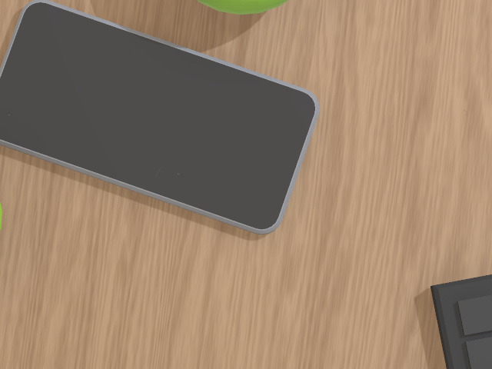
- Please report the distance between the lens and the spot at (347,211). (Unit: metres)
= 0.808
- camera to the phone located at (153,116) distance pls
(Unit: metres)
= 0.804
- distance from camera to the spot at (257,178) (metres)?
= 0.801
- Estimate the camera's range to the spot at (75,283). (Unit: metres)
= 0.804
